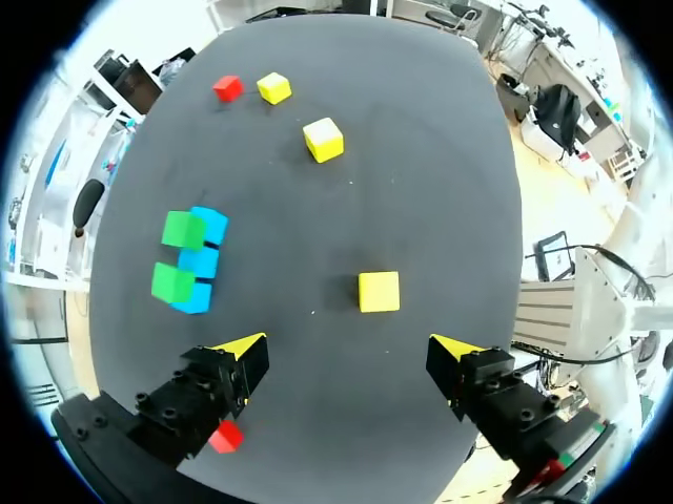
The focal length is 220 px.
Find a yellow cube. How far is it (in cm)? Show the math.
Location: (378, 292)
Edge pixels: (378, 272), (380, 312)
Size in the image = √((380 − 378)² + (312 − 272)²) = 40 px
Actual size ≈ 3.1 cm
Distance from the camera = focal length × actual size / size in the image = 220 × 3.1 / 40 = 17.1 cm
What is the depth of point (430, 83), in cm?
24.0
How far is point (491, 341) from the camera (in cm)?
18.9
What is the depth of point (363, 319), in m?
0.194
